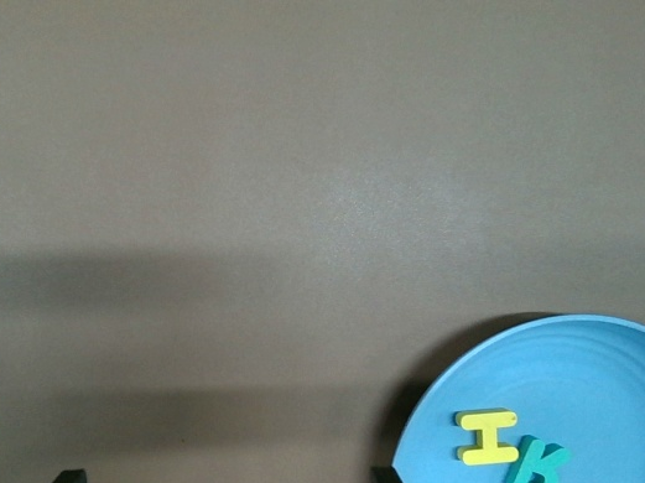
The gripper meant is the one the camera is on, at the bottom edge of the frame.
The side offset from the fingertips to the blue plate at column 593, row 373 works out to 20 centimeters right.
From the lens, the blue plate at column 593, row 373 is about 27 centimeters away.
